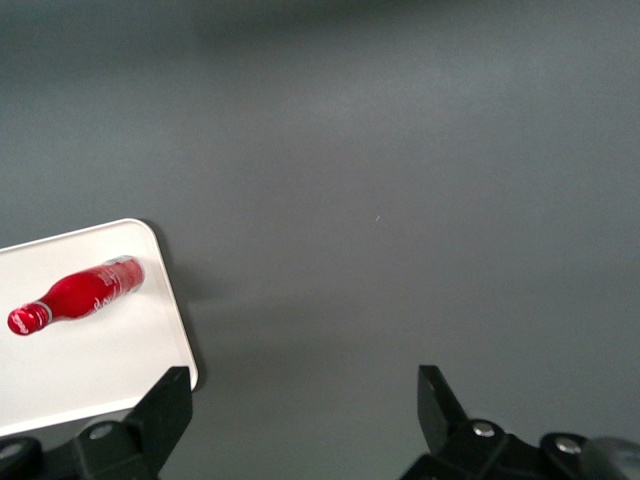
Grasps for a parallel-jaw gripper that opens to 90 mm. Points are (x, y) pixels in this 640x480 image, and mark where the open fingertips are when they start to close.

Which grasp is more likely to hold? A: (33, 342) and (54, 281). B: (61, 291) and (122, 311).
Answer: A

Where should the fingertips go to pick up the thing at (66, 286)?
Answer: [[41, 290], [52, 332]]

